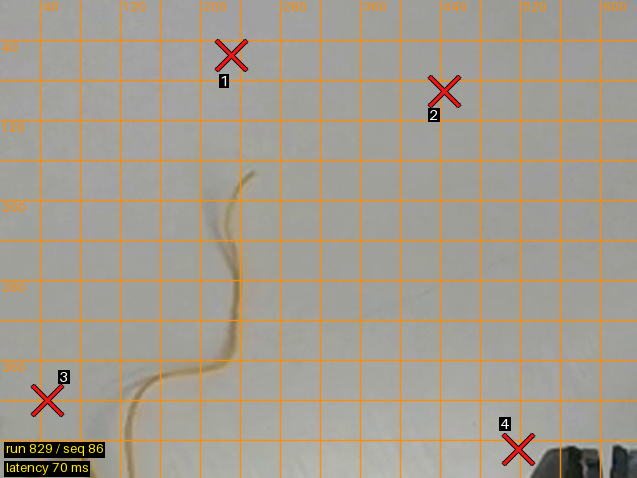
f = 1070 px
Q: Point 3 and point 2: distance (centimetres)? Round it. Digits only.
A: 20
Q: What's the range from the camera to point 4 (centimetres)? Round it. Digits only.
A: 43
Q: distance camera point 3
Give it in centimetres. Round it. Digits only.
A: 39
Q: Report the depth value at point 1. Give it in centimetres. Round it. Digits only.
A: 45
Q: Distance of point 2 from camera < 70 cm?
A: yes
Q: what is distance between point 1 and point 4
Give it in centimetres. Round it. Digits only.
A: 19
